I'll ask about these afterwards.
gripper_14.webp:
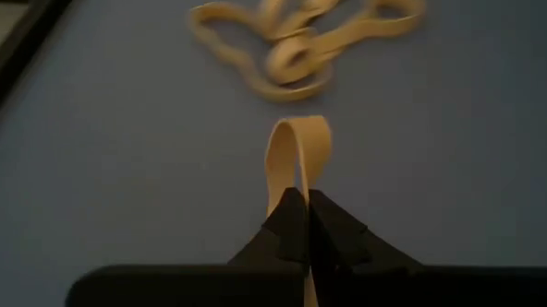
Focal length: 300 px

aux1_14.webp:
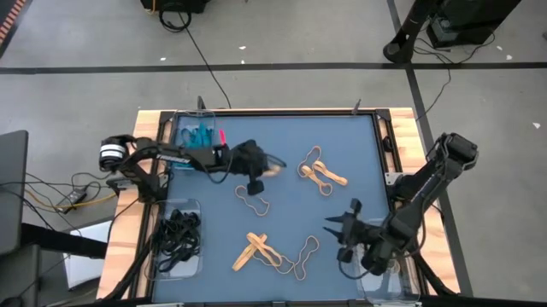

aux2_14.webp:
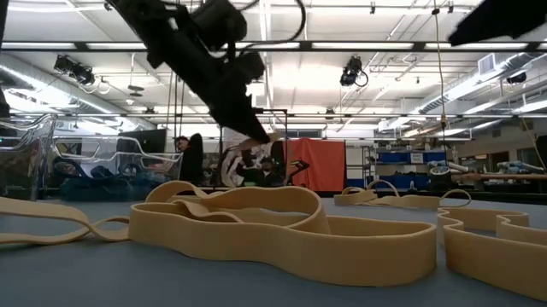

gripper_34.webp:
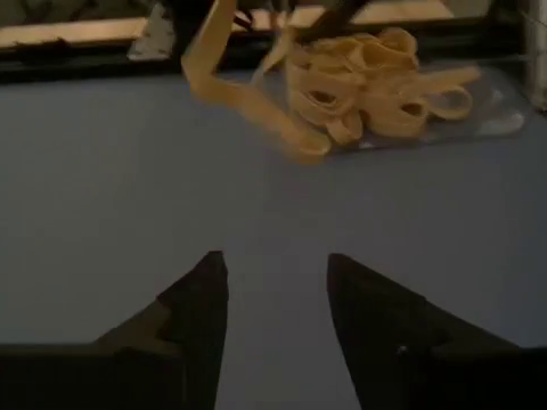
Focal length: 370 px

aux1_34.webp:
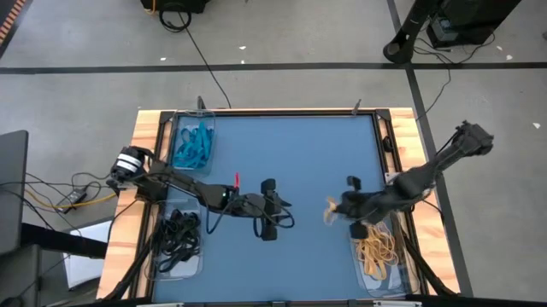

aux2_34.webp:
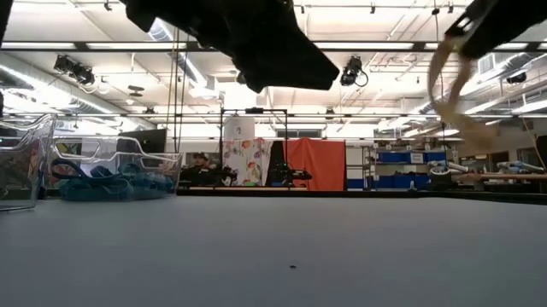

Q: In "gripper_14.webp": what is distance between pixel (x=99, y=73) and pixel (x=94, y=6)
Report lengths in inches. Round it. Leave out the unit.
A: 4
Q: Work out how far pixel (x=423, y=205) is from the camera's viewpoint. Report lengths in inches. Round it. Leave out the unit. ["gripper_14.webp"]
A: 8
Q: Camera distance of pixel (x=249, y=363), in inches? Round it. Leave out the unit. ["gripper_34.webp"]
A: 9
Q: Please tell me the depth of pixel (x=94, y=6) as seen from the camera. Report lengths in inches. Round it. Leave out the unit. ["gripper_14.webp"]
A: 13
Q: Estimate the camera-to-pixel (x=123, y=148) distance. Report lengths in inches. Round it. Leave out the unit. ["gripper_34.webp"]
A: 14
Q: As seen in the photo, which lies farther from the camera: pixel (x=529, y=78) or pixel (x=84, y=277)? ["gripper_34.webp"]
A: pixel (x=529, y=78)
